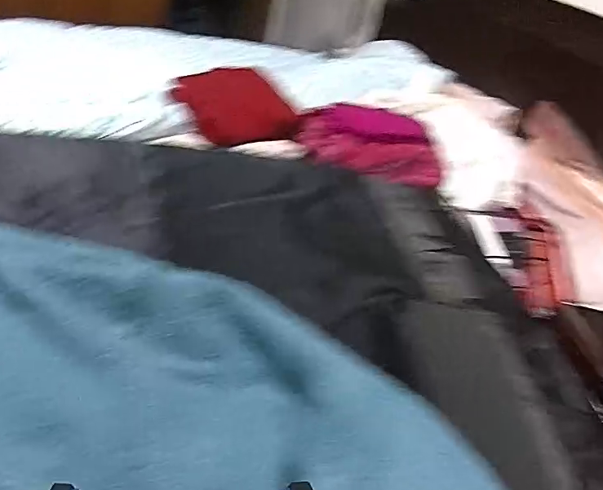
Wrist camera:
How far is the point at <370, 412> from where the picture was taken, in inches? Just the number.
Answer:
7.1
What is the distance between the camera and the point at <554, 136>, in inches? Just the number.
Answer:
49.2
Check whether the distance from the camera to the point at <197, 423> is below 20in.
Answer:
Yes.
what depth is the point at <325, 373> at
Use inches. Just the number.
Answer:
7.6
